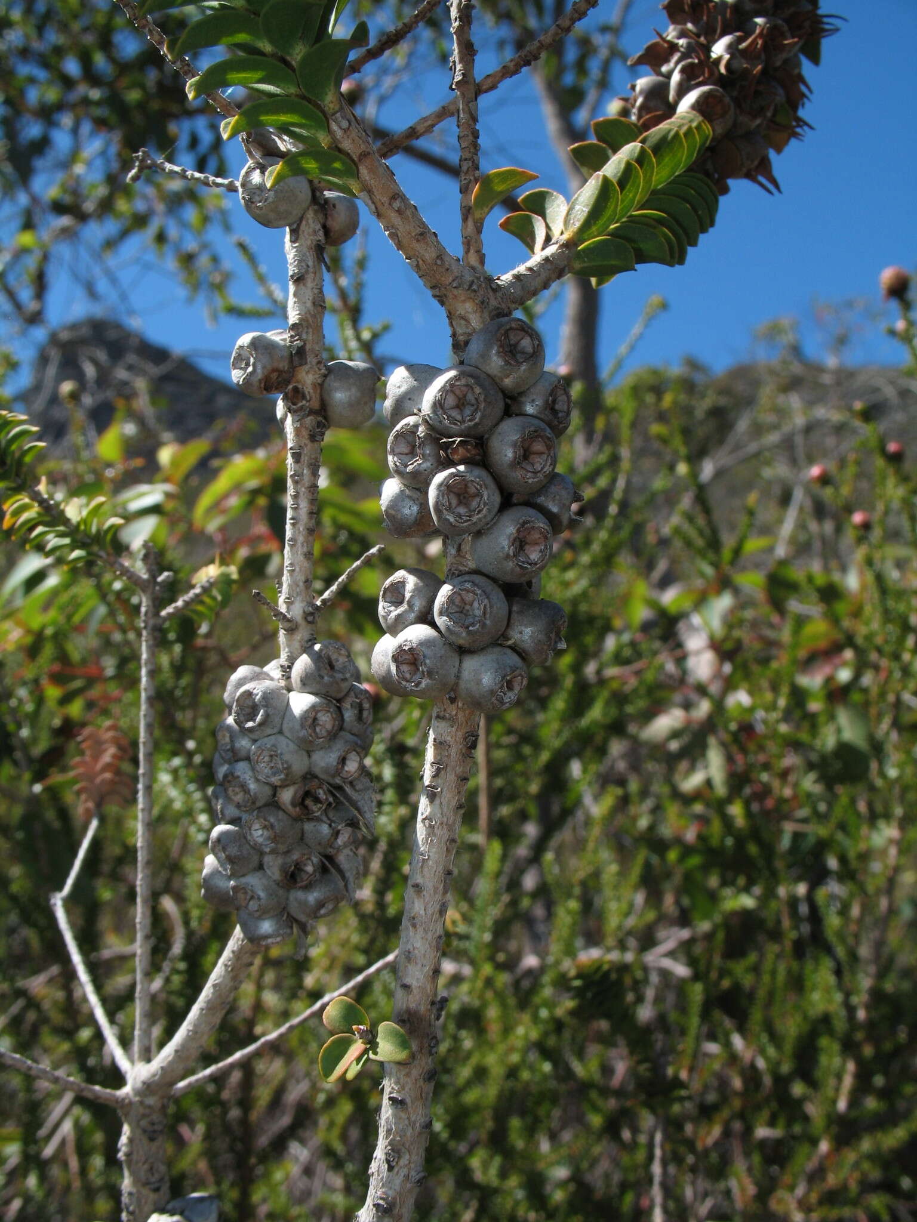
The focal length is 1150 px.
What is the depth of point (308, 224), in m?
0.174
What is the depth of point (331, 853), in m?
0.173
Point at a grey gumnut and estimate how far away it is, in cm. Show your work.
Location: (513, 545)
Edge pixels: (474, 567), (548, 523)
Span in pixels = sqrt((548 - 474)^2 + (567 - 523)^2) = 86 px
Real span ≈ 1.2 cm
Depth = focal length * real span / span in pixels = 1150 * 1.2 / 86 = 16.0 cm
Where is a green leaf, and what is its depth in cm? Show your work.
Location: (242, 74)
Edge pixels: (188, 81), (291, 72)
Span in pixels = sqrt((291 - 188)^2 + (81 - 72)^2) = 103 px
Real span ≈ 1.4 cm
Depth = focal length * real span / span in pixels = 1150 * 1.4 / 103 = 15.6 cm
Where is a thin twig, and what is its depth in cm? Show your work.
Location: (285, 1027)
Edge pixels: (172, 1092), (397, 953)
Span in pixels = sqrt((397 - 172)^2 + (1092 - 953)^2) = 264 px
Real span ≈ 4.1 cm
Depth = focal length * real span / span in pixels = 1150 * 4.1 / 264 = 17.9 cm
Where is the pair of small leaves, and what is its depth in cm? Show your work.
Location: (357, 1041)
Edge pixels: (328, 1040), (410, 1044)
Span in pixels = sqrt((410 - 328)^2 + (1044 - 1040)^2) = 82 px
Real span ≈ 1.1 cm
Depth = focal length * real span / span in pixels = 1150 * 1.1 / 82 = 15.4 cm
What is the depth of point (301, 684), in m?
0.170
